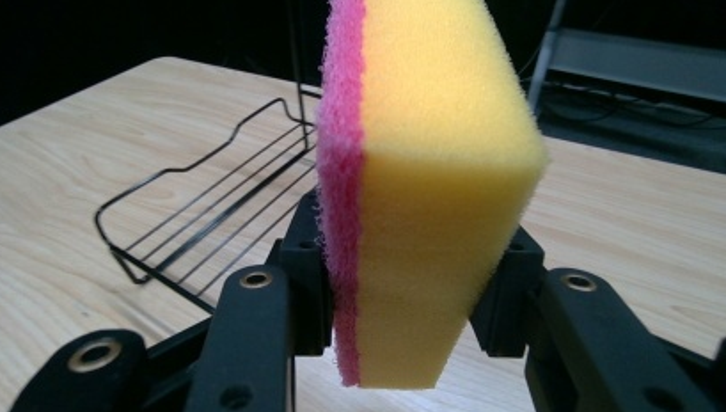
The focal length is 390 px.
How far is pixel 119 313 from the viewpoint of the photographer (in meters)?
0.26

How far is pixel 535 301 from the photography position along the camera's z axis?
75mm

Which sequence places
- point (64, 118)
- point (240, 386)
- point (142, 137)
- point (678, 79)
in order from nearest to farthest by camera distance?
point (240, 386) → point (142, 137) → point (64, 118) → point (678, 79)

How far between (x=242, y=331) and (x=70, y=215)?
365 mm

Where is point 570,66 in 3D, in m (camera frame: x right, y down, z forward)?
(0.762, -0.512, 1.408)

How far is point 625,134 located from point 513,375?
1764 mm

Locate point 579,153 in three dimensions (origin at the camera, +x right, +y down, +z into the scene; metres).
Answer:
(0.210, -0.051, 0.372)

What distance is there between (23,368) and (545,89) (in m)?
2.11

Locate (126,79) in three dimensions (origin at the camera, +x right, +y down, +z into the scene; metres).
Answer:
(-0.338, -0.182, 0.549)

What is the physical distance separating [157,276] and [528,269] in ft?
0.71

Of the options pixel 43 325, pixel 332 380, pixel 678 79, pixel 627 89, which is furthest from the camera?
pixel 627 89

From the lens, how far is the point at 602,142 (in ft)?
5.12

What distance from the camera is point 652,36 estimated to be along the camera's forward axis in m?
1.27

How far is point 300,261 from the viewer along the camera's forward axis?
75 millimetres

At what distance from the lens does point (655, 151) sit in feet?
4.96

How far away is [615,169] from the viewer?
35.1cm

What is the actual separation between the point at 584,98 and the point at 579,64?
0.52 metres

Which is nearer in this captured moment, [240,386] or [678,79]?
[240,386]

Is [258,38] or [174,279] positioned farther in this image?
[258,38]

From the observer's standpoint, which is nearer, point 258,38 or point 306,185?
point 306,185

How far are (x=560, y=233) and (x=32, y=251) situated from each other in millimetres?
415

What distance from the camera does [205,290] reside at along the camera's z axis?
10.63 inches

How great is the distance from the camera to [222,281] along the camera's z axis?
0.28 m
